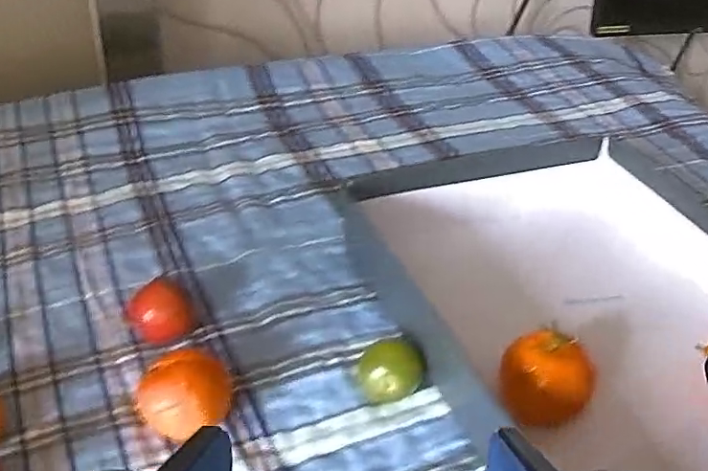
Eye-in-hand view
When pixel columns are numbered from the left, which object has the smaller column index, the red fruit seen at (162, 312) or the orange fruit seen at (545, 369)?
The red fruit.

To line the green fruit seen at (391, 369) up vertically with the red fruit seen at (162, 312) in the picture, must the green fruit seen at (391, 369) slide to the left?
Yes.

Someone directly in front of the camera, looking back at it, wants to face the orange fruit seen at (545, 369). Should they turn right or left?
Left.

